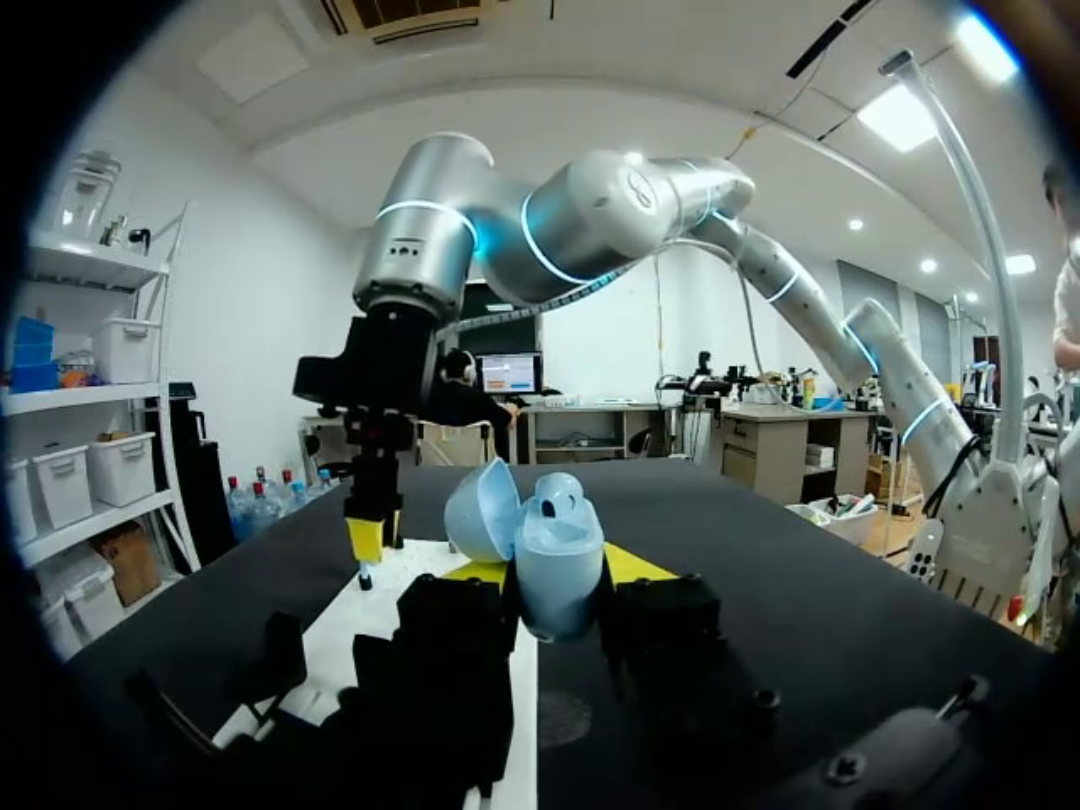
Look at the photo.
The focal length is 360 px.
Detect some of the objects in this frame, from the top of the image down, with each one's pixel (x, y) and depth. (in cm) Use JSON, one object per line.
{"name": "computer monitor", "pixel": [513, 373], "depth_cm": 266.9}
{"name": "grey desk", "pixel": [596, 431], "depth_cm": 275.6}
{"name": "grey desk", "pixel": [761, 448], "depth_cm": 156.9}
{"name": "plastic bottle", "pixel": [297, 500], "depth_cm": 131.3}
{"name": "plastic bottle", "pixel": [264, 513], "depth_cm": 120.1}

